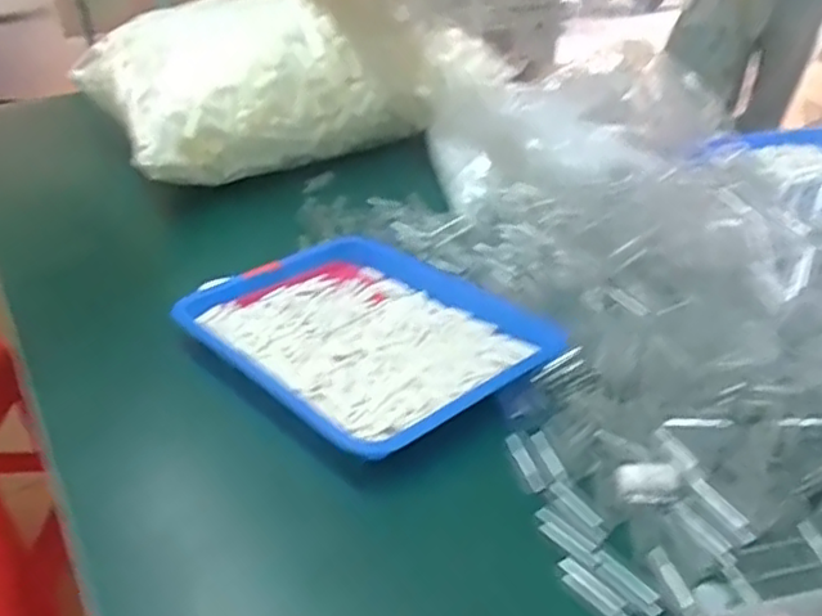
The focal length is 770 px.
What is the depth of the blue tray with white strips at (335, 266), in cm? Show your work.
Edges: (172, 310), (566, 347)
Real size ~ 40.0 cm
Apparent size = sqrt((566 - 172)**2 + (347 - 310)**2) = 396 px
Distance from the camera = focal length * real size / apparent size = 770 * 40.0 / 396 = 77.8 cm
